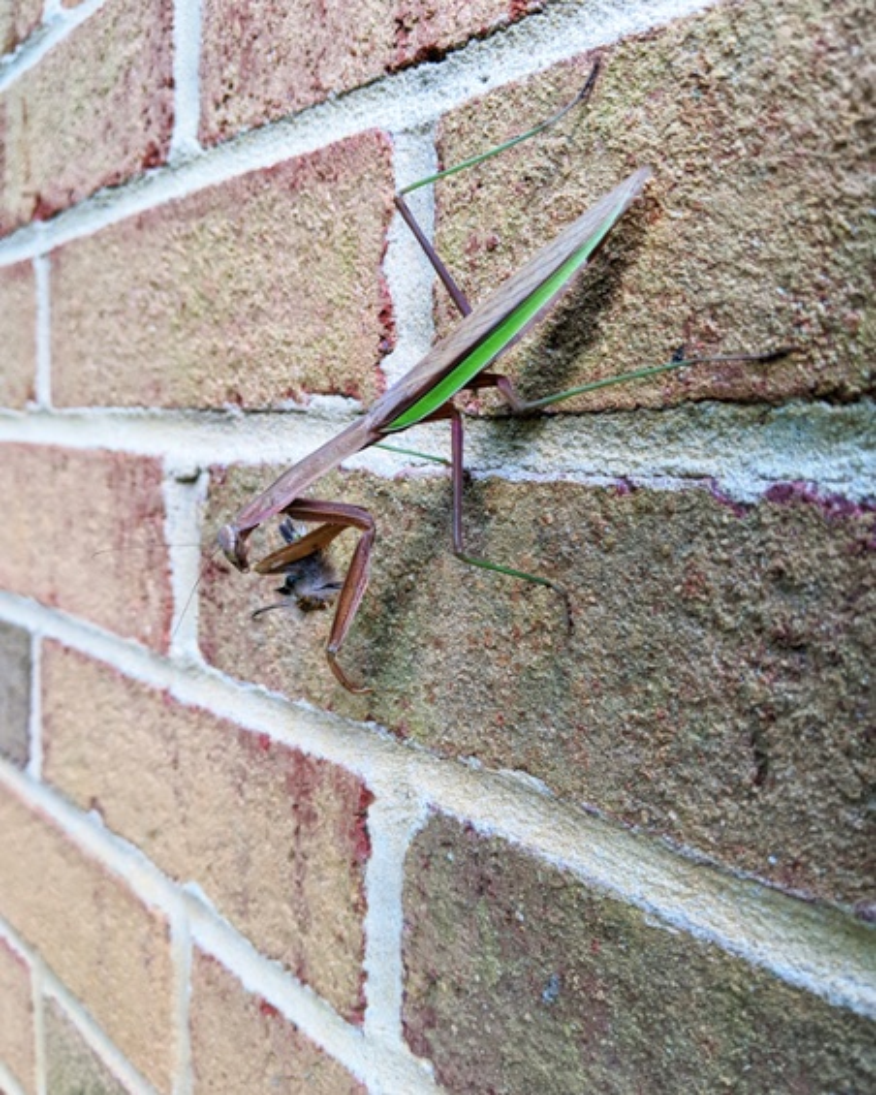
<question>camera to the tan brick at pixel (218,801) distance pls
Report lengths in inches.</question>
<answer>13.5 inches</answer>
